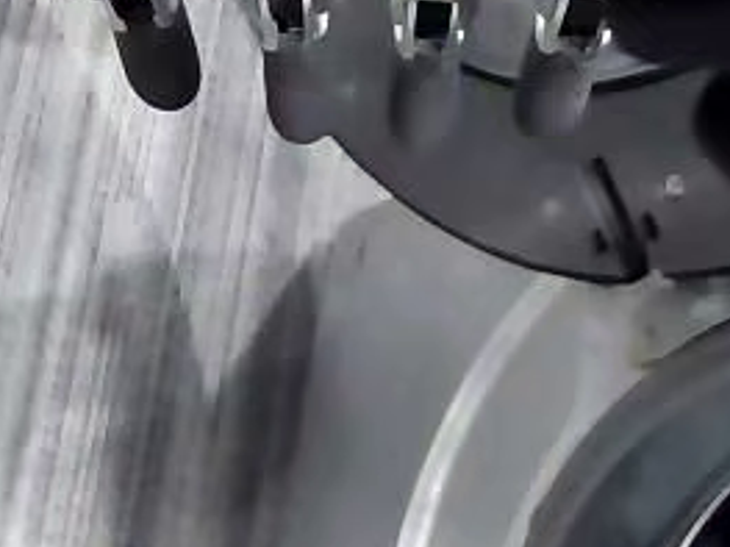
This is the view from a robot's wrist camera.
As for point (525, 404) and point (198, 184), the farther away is point (198, 184).
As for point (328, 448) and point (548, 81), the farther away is point (328, 448).
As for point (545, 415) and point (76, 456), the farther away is point (76, 456).
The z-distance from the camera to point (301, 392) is 27.0 inches.
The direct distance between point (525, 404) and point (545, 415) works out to 0.6 inches.
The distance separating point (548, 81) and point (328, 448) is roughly 20.8 inches.
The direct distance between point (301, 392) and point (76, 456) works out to 6.6 inches.
